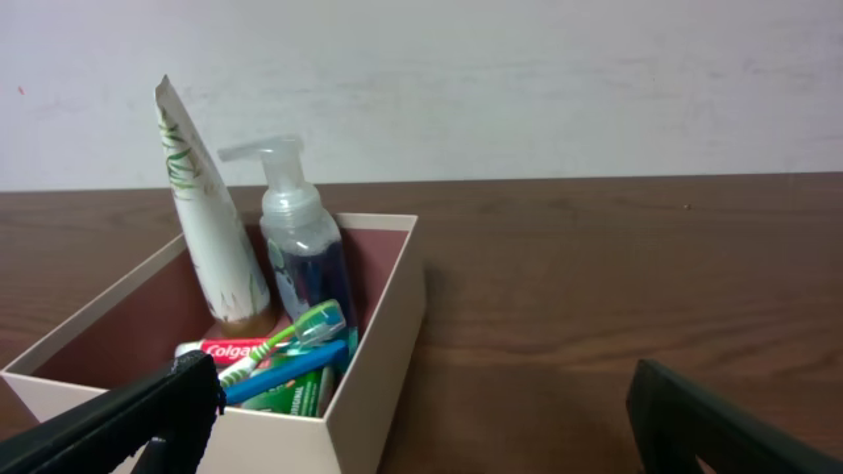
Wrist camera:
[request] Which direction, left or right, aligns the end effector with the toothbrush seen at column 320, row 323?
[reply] I'd say left.
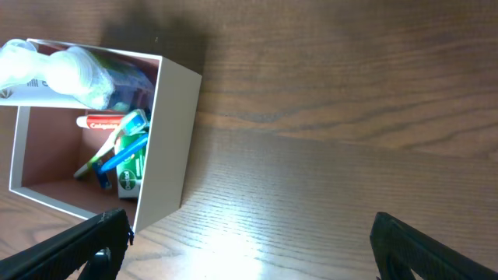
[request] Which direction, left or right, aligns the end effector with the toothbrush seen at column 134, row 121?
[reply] I'd say left.
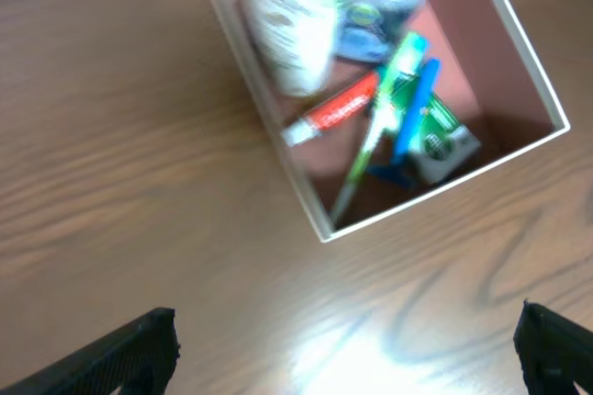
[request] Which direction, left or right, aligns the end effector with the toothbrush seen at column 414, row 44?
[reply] I'd say right.
